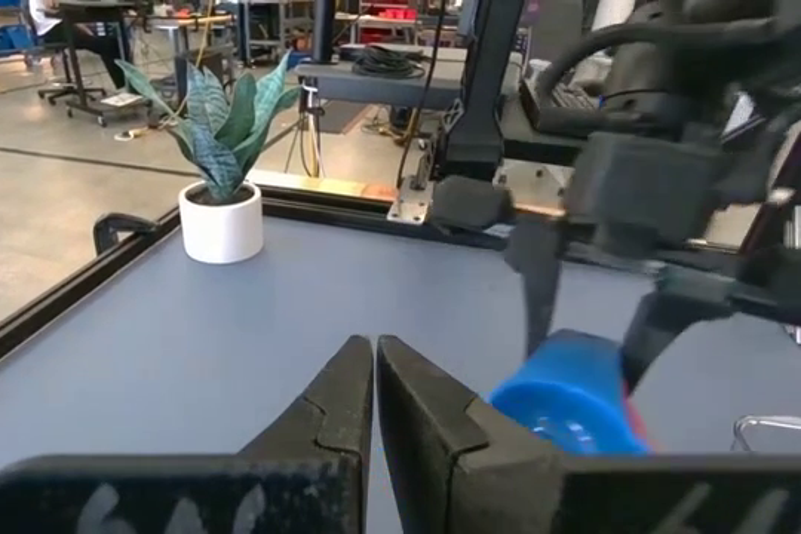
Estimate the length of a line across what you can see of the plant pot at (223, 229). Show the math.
Real span: about 9.7 cm
Edge pixels: (181, 224), (261, 220)
Span in the image = sqrt((261 - 181)^2 + (224 - 220)^2) = 80 px
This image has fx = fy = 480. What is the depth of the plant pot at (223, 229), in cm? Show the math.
Distance from the camera = focal length * real span / span in the image = 480 * 9.7 / 80 = 58.2 cm
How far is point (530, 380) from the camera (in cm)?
19.8
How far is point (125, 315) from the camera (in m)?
0.499
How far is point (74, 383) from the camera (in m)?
0.413
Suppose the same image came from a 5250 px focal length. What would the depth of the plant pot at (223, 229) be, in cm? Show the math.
Distance from the camera = focal length * real span / span in the image = 5250 * 9.7 / 80 = 636.6 cm
